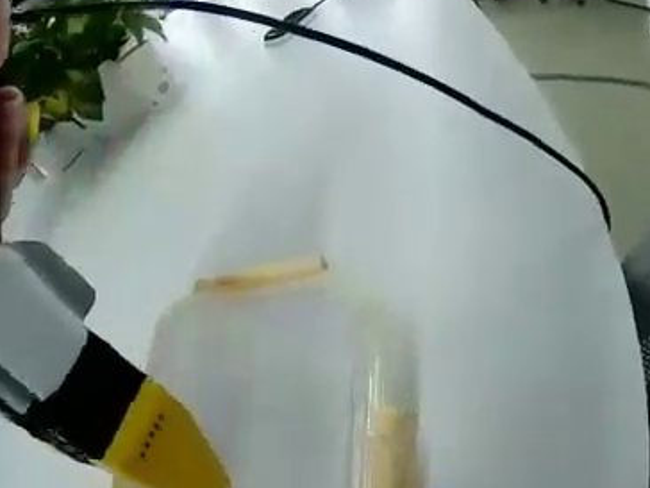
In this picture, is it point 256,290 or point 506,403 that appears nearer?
point 506,403

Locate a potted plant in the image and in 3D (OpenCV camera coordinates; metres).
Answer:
[72,49], at (-0.350, -0.310, 0.408)

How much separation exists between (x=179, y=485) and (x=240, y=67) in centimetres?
57.3

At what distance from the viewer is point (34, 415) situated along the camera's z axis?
6.0 cm

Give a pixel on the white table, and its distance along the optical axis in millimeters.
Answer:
(329,140), 326 millimeters

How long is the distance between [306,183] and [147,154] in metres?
0.296

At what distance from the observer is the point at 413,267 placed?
22.1cm

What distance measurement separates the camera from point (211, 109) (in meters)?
0.469

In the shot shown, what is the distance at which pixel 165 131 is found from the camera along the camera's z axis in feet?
1.629

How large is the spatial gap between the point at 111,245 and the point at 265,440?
0.986ft

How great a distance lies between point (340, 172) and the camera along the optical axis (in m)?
0.294

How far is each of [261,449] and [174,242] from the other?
0.210 metres

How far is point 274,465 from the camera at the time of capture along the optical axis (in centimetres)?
17.7

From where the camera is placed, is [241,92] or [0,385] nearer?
[0,385]

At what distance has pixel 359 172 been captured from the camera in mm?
286

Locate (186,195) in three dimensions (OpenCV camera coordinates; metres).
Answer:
(-0.137, -0.053, 0.362)

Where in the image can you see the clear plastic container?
(277, 460)

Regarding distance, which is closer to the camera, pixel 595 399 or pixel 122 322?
pixel 595 399

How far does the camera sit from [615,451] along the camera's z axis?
0.393 feet

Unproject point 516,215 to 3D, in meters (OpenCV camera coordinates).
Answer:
(0.119, -0.023, 0.217)

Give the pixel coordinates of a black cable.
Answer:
[433,83]
